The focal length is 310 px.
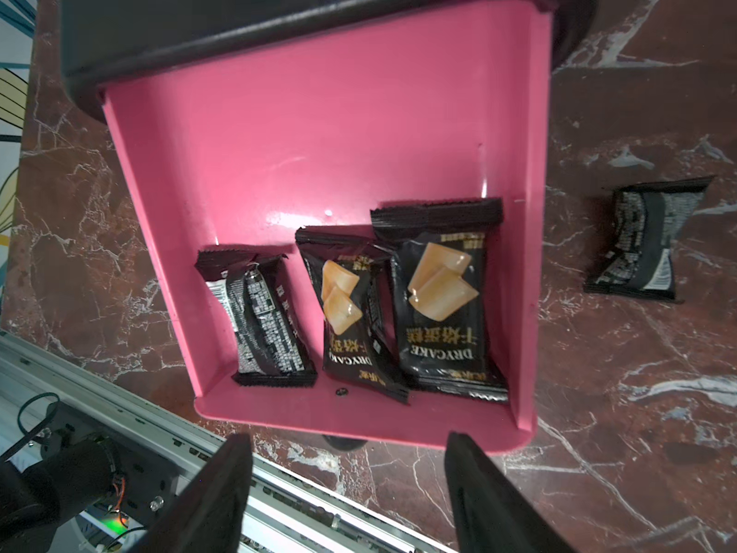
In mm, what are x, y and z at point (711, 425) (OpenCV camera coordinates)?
(225, 92, 223)

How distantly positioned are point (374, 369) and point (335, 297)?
3.8 cm

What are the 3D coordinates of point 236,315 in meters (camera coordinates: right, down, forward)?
(-0.069, 0.019, 0.157)

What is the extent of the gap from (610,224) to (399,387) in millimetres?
193

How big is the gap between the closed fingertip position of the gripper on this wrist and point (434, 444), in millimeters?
57

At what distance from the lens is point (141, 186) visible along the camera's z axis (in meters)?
0.144

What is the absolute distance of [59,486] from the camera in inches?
10.89

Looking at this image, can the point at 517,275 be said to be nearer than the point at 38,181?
Yes

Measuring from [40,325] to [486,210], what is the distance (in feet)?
1.762

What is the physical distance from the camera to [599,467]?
23.8cm

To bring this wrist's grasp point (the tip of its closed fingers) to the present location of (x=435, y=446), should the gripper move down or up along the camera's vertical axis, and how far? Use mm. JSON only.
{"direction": "down", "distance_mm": 19}

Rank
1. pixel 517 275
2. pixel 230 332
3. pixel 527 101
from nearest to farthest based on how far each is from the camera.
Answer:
pixel 527 101
pixel 517 275
pixel 230 332

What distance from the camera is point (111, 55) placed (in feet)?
0.331

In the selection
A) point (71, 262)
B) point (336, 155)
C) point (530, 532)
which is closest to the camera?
point (530, 532)

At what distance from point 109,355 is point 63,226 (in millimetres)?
162

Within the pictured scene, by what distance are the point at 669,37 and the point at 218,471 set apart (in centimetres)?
33.9

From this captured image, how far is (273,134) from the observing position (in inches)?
5.84

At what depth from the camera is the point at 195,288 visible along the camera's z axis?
0.172 meters

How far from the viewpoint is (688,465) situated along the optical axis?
0.227m

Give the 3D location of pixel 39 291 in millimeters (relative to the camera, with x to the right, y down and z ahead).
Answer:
(-425, 18, 369)

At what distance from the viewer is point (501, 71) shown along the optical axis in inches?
4.48

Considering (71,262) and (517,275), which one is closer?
(517,275)

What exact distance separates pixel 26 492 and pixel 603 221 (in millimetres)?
506

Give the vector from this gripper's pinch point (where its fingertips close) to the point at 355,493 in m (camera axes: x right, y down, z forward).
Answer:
(-0.006, 0.132, 0.185)

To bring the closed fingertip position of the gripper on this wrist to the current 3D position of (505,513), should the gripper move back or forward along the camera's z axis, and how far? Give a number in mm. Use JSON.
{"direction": "back", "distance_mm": 29}

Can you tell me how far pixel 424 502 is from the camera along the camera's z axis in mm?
268

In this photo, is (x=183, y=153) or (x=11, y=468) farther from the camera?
(x=11, y=468)
